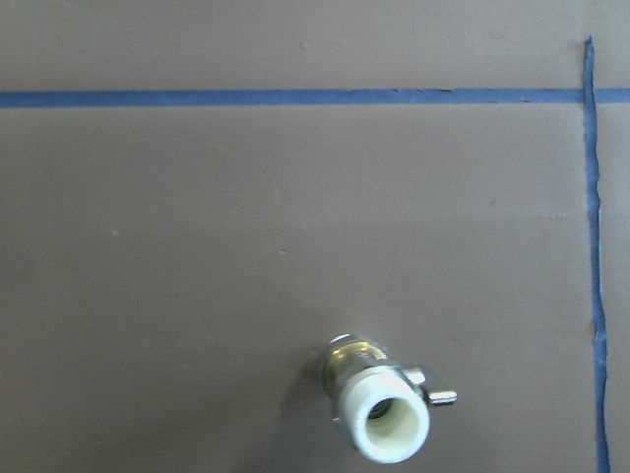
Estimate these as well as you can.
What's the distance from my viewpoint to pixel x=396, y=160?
11.6 inches.

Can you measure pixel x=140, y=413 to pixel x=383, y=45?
10.7 inches.

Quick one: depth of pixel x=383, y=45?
11.5 inches.

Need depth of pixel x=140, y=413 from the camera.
10.8 inches.

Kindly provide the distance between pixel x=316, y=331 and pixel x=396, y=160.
4.7 inches.

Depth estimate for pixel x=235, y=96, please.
11.1 inches.

